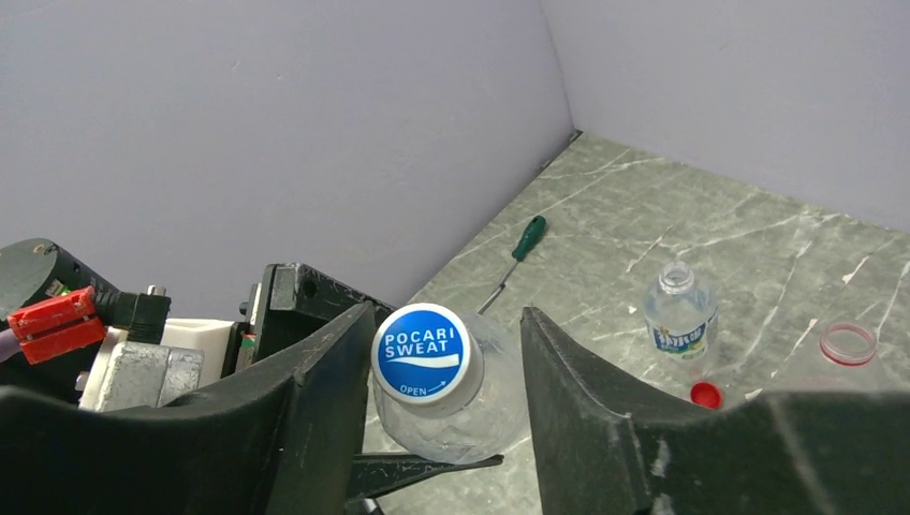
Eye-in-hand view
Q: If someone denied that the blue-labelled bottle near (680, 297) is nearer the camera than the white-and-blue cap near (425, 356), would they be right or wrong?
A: Right.
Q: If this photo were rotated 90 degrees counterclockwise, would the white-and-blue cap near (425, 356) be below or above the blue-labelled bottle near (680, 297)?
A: Below.
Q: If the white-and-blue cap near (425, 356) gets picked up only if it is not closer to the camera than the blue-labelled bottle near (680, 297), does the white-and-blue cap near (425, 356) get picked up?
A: No.
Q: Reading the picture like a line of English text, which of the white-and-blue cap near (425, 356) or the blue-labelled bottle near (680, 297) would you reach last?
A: The blue-labelled bottle.
